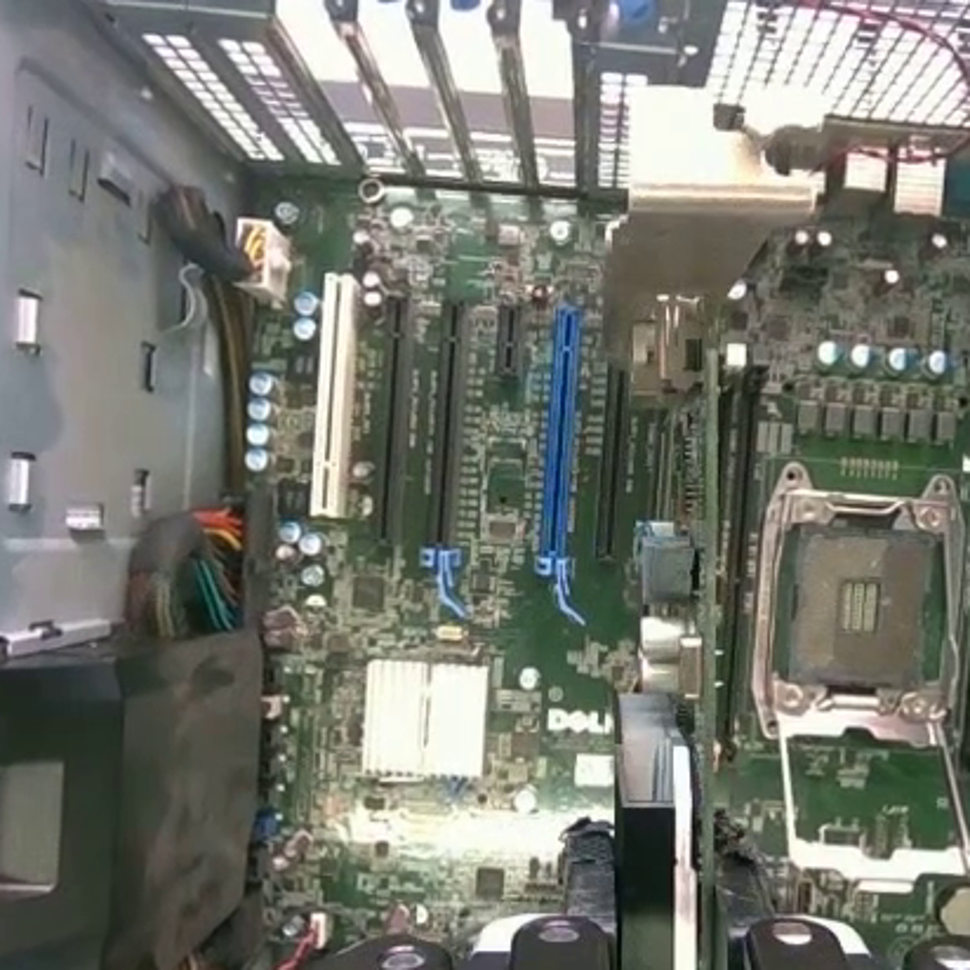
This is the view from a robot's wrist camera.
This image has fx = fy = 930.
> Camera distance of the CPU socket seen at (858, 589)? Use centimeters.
That's 34.6 centimeters.
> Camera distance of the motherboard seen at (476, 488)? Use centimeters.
That's 34.3 centimeters.
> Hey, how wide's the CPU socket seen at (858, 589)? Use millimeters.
Probably around 77 millimeters.
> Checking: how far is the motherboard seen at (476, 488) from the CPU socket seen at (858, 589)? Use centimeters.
Best guess: 14.7 centimeters.
